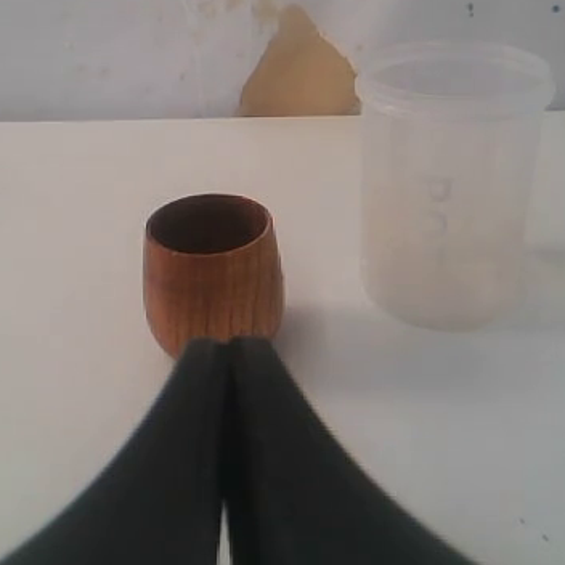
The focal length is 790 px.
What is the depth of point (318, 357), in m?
0.426
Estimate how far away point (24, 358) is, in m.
0.438
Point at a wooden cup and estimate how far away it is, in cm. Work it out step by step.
Pixel: (211, 270)
Endpoints: (143, 283), (279, 259)
Span in the image = sqrt((279 - 143)^2 + (283 - 259)^2) = 138 px
Actual span ≈ 6.9 cm
Depth = focal length * actual span / span in the image = 790 * 6.9 / 138 = 39.5 cm
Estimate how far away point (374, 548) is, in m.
0.066
